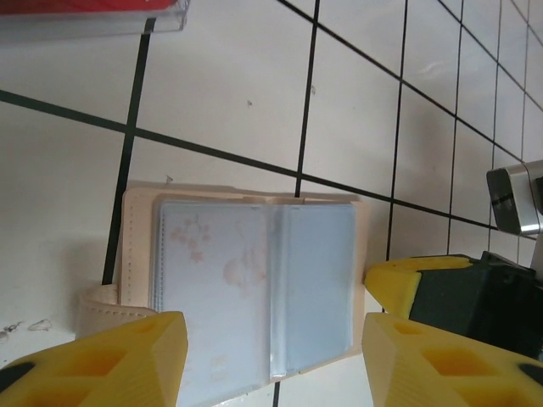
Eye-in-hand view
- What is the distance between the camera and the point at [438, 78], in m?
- 0.310 m.
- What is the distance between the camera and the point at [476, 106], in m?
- 0.362 m.
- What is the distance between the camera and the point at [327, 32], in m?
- 0.220 m.
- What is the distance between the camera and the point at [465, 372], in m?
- 0.069 m.
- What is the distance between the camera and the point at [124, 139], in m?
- 0.143 m.
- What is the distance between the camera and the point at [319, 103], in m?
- 0.214 m.
